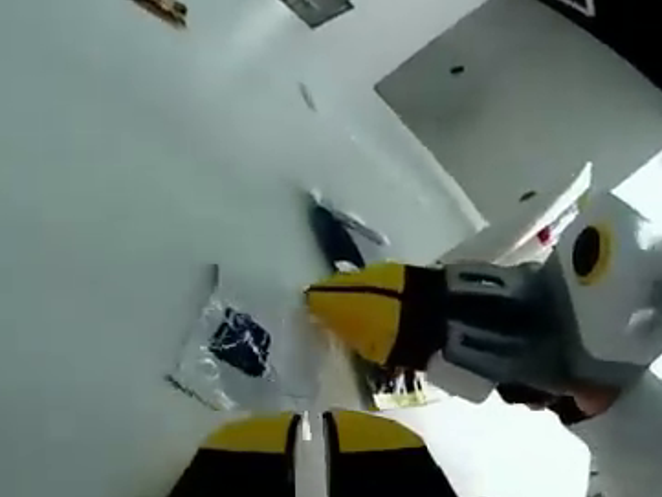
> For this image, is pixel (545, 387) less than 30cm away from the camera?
yes
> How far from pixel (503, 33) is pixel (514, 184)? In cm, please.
roughly 161.7cm
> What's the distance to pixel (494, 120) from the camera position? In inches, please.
roughly 111.6in
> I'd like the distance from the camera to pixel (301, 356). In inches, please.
roughly 6.7in
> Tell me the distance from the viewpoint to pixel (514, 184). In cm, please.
roughly 259.6cm
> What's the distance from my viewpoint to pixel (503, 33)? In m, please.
roughly 2.990m
